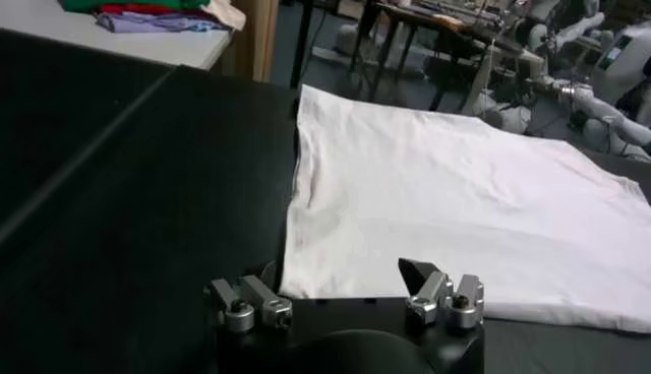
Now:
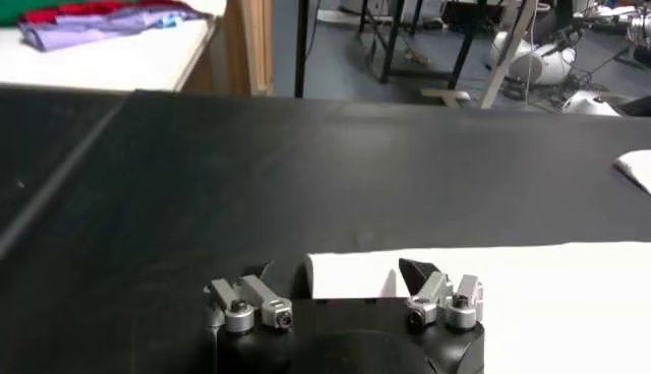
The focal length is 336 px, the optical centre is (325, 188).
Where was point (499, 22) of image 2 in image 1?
[473, 81]
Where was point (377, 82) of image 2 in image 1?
hidden
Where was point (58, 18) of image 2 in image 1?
[124, 12]
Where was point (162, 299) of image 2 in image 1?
[203, 164]
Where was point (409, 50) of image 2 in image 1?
[391, 93]
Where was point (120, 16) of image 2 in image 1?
[168, 18]
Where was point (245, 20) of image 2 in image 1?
[256, 38]
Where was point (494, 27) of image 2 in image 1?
[468, 85]
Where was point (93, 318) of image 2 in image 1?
[165, 165]
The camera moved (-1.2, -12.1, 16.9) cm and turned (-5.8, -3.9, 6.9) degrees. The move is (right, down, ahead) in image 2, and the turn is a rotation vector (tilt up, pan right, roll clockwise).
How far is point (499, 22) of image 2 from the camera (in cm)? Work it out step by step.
In image 1: (473, 81)
Lens distortion: small
With the camera's turn undone = (473, 81) rotated by (5.8, 3.9, -6.9) degrees = (491, 18)
Parallax in x = 491 − 499 = -8 px, too small to triangulate
Estimated depth ≈ 335.6 cm
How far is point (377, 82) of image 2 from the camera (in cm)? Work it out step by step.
In image 1: hidden, so can't triangulate
Estimated depth ≈ 228.1 cm
